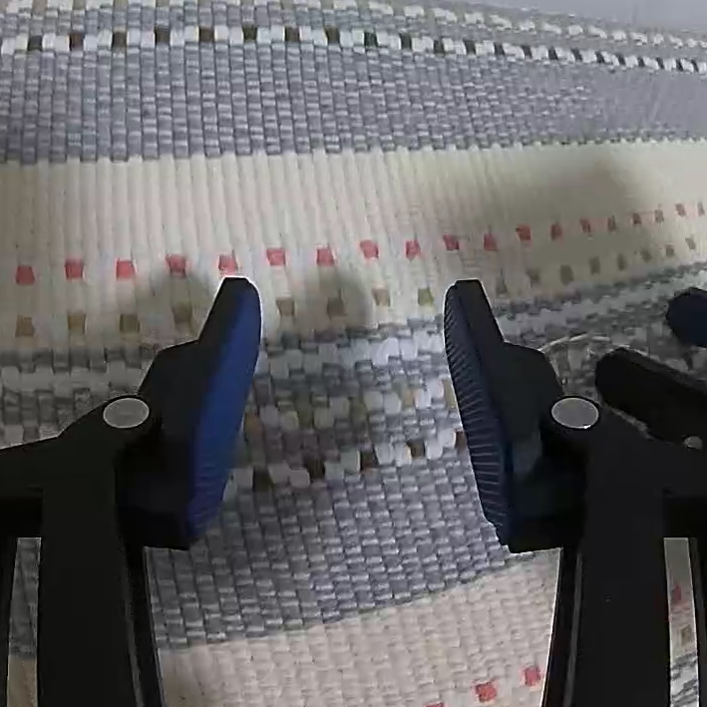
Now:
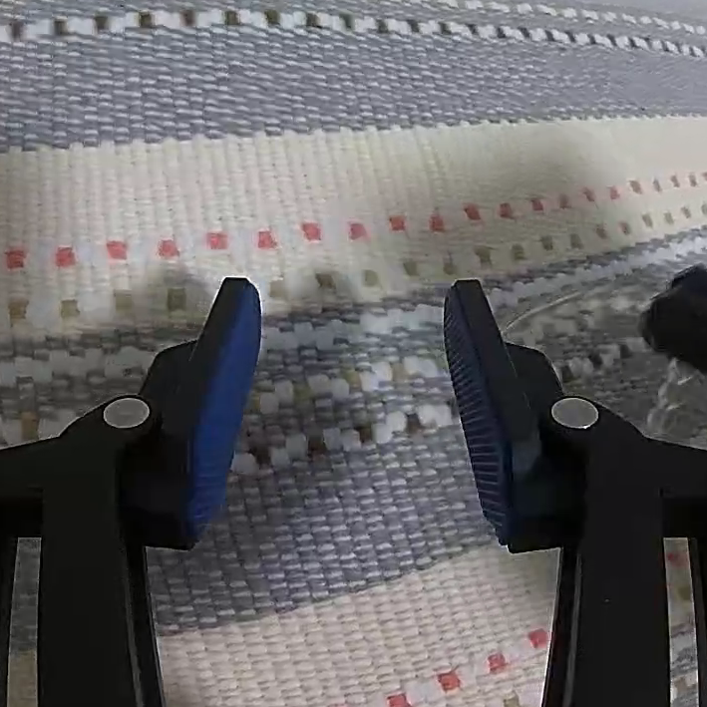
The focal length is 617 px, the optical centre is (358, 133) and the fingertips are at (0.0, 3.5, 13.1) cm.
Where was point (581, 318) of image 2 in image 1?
[629, 342]
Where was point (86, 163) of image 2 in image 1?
[144, 176]
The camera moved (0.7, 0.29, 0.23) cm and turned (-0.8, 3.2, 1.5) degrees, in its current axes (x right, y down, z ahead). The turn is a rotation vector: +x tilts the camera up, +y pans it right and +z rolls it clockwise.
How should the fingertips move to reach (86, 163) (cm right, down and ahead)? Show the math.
Same point in image 1: (144, 176)
Lens distortion: too large to triangulate
Depth ≈ 14.9 cm
Right of the camera ≈ -7.1 cm
Down from the camera ≈ 0.8 cm
Offset = (right, down, depth) - fingertips = (-7.1, 0.8, 14.9) - (0.0, 3.5, 13.1) = (-7.1, -2.7, 1.8) cm
If I closed now, would that point be between the fingertips? no
